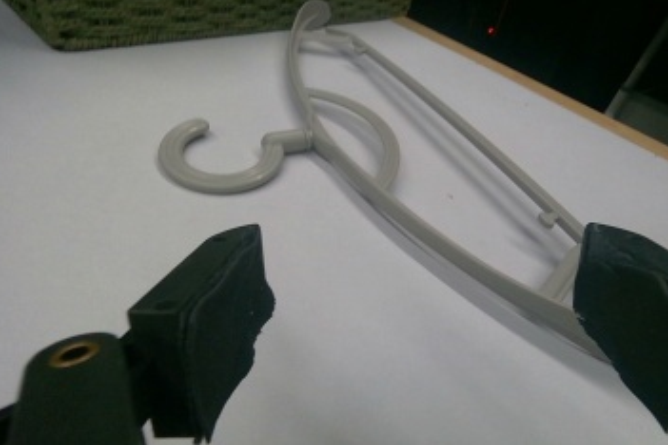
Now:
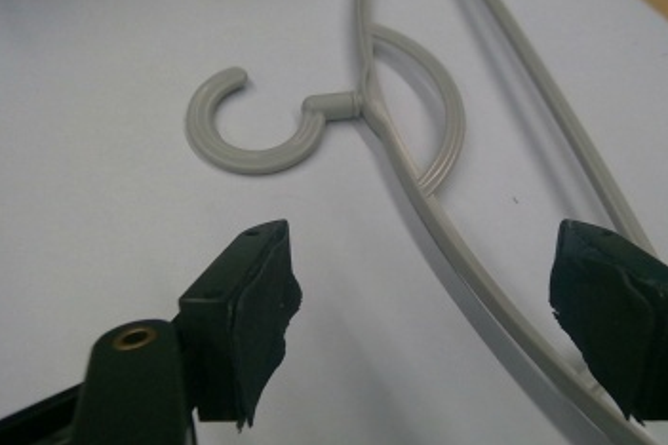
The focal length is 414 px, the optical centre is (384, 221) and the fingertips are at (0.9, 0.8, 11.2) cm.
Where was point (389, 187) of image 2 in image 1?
[348, 192]
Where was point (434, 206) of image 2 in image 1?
[391, 196]
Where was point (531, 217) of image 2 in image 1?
[468, 207]
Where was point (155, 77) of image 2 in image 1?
[121, 129]
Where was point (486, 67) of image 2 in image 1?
[403, 113]
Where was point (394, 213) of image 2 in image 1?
[358, 209]
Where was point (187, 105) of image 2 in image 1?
[158, 145]
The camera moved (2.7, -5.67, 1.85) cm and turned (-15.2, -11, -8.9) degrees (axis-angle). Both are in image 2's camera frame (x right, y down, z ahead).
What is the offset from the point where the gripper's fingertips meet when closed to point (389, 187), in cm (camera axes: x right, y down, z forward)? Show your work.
In image 1: (348, 192)
Lens distortion: small
Corrected for the turn = (348, 192) rotated by (15.2, 11, 8.9) degrees = (442, 77)
Shift in y = 77 - 187 = -110 px
Pixels from centre = 77 - 221 = -144 px
Depth = (focal length · move down - pixels from centre · move ahead) / shift = (414 · (-5.67) - (-144) · 1.85) / (-110) = (-2347.38 - (-266.4)) / (-110) = -2080.98 / (-110) = 18.9 cm
Right of the camera = (x - centre x) · depth / focal length = (389 - 384) · 18.9 / 414 = 0.2 cm
Down from the camera = (y - centre y) · depth / focal length = (187 - 221) · 18.9 / 414 = -1.6 cm
Offset = (right, down, depth) - fingertips = (0.2, -1.6, 18.9) - (0.9, 0.8, 11.2) = (-0.7, -2.4, 7.7) cm
Is that point where the fingertips would close? no
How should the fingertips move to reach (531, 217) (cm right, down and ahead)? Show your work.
In image 1: (468, 207)
Lens distortion: small
Corrected for the turn = (468, 207) rotated by (15.2, 11, 8.9) degrees = (571, 111)
Shift in y = 111 - 217 = -106 px
Pixels from centre = 111 - 221 = -110 px
Depth = (focal length · move down - pixels from centre · move ahead) / shift = (414 · (-5.67) - (-110) · 1.85) / (-106) = (-2347.38 - (-203.5)) / (-106) = -2143.88 / (-106) = 20.2 cm
Right of the camera = (x - centre x) · depth / focal length = (531 - 384) · 20.2 / 414 = 7.2 cm
Down from the camera = (y - centre y) · depth / focal length = (217 - 221) · 20.2 / 414 = -0.2 cm
Offset = (right, down, depth) - fingertips = (7.2, -0.2, 20.2) - (0.9, 0.8, 11.2) = (6.3, -1.0, 9.0) cm
Is that point where the fingertips would close? no
